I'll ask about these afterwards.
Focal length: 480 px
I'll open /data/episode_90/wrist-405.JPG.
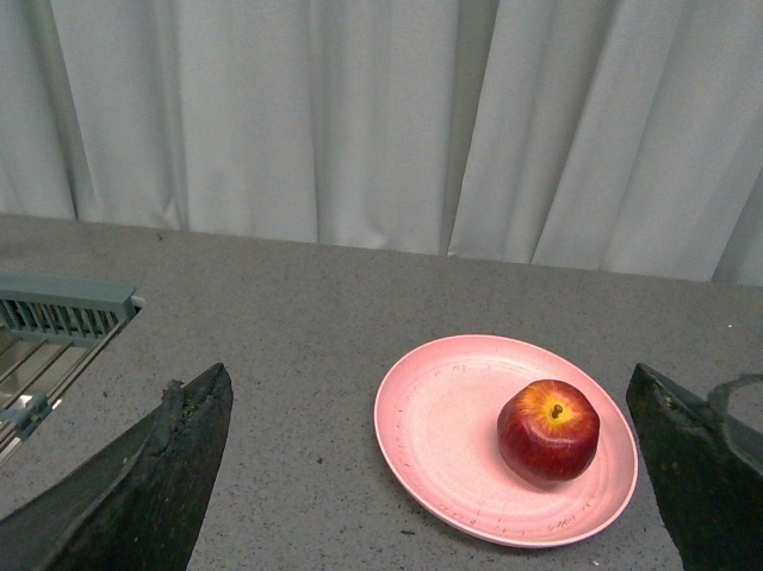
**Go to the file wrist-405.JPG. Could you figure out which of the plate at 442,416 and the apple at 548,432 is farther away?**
plate

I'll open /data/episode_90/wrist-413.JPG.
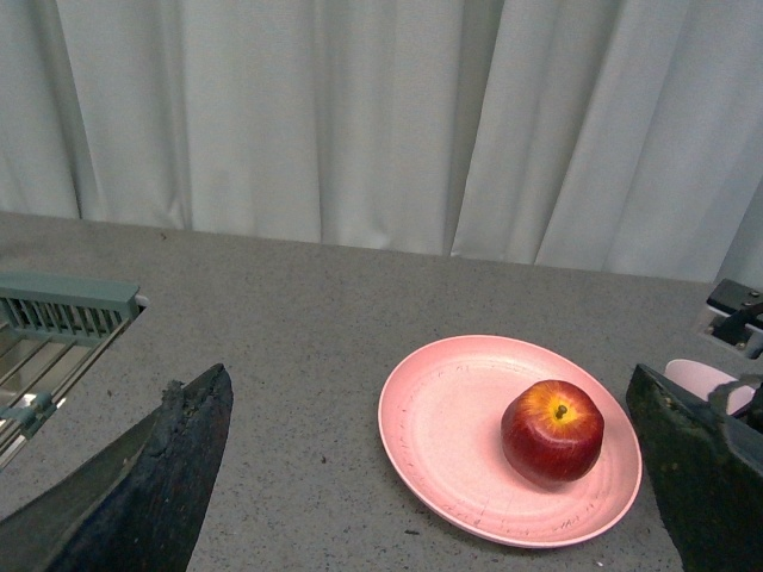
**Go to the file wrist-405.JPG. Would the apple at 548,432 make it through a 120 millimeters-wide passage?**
Yep.

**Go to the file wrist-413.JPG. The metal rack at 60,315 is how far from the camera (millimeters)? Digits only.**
633

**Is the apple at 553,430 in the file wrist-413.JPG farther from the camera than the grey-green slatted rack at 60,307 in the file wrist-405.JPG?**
Nope.

